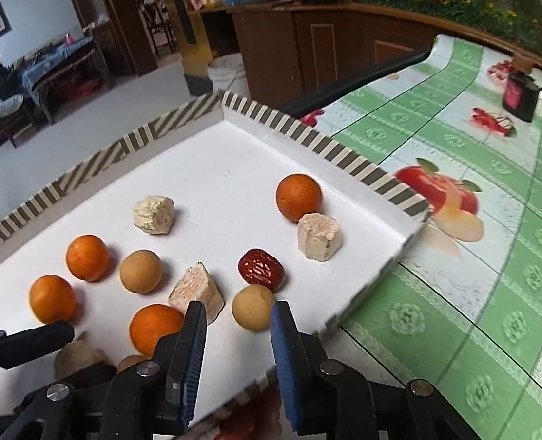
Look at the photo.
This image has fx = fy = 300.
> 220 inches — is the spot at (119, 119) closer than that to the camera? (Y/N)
Y
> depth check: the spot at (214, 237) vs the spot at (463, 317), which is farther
the spot at (214, 237)
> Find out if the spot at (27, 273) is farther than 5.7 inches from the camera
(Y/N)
Y
